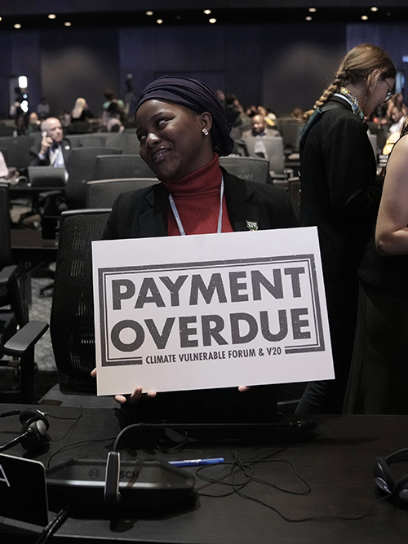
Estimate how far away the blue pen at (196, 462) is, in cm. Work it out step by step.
Edges: (170, 464), (224, 459)
Actual size across the line of sight ~ 9.7 cm
Apparent size = sqrt((224 - 170)**2 + (464 - 459)**2) = 54 px
Focal length ~ 710 px
Distance from the camera = focal length * actual size / apparent size = 710 * 9.7 / 54 = 127.5 cm
